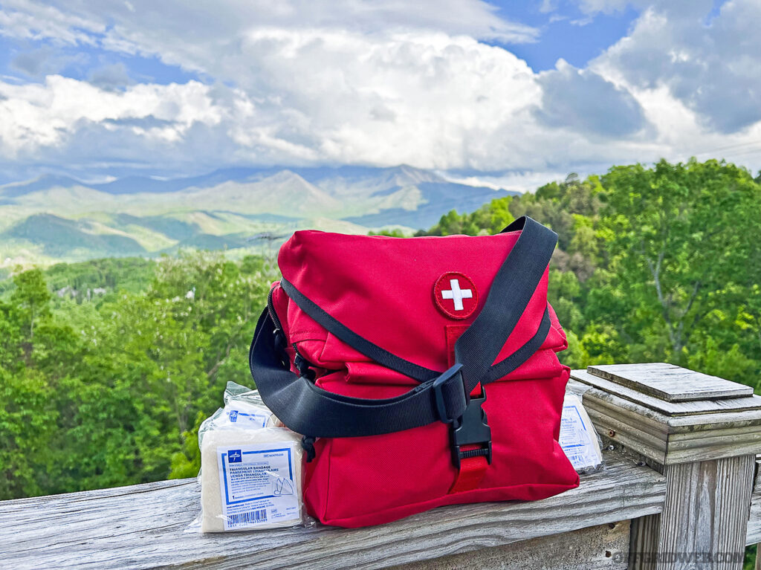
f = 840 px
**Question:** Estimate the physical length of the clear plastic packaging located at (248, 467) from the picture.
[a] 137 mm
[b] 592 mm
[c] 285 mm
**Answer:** [a]

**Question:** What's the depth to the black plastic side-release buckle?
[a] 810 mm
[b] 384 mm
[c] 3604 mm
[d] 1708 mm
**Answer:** [a]

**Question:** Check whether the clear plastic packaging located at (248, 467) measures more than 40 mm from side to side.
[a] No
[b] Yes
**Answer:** [b]

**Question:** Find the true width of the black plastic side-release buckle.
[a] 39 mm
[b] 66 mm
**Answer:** [a]

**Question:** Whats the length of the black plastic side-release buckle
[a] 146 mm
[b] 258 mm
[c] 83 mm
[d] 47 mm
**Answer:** [c]

